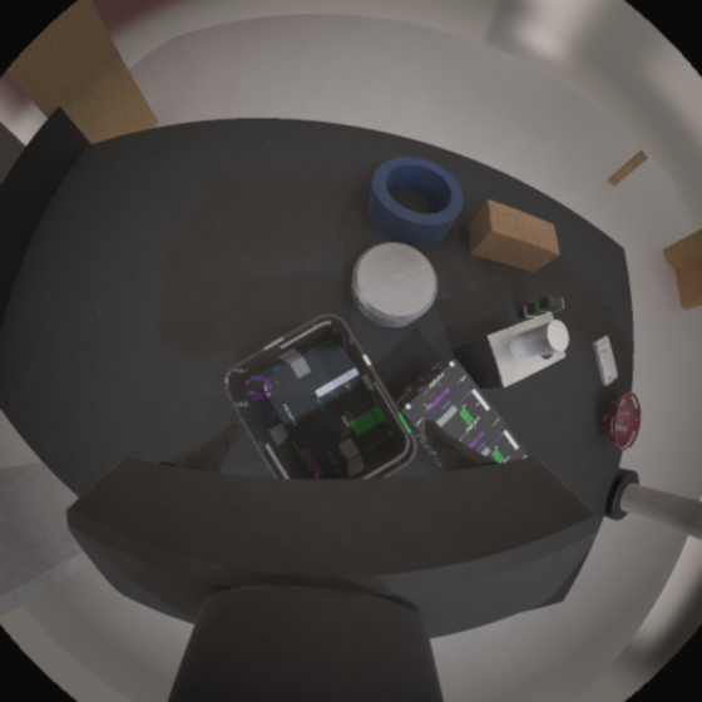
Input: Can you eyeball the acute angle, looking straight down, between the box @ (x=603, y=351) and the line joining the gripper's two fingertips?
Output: About 73 degrees.
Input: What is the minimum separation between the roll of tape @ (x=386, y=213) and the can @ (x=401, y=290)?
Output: About 0.018 m.
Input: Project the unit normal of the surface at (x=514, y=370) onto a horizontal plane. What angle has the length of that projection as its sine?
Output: About 0 degrees.
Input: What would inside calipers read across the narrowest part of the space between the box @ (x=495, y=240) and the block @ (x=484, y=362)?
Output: About 0.087 m.
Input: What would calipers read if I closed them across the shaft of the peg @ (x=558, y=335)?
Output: About 0.023 m.
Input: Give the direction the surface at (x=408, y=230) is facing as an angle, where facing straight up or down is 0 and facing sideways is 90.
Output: About 90 degrees.
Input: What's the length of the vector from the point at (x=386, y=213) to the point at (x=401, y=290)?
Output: About 0.086 m.
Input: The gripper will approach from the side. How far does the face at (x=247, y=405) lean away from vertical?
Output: About 0 degrees.
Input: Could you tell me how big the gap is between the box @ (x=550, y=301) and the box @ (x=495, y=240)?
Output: About 0.057 m.
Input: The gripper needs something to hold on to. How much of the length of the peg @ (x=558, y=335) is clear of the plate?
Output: About 0.050 m.
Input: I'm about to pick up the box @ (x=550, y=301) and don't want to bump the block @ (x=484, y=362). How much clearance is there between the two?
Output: About 0.021 m.
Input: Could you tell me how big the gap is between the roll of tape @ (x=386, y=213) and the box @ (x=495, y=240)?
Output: About 0.027 m.
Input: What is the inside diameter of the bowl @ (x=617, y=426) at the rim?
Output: About 0.081 m.
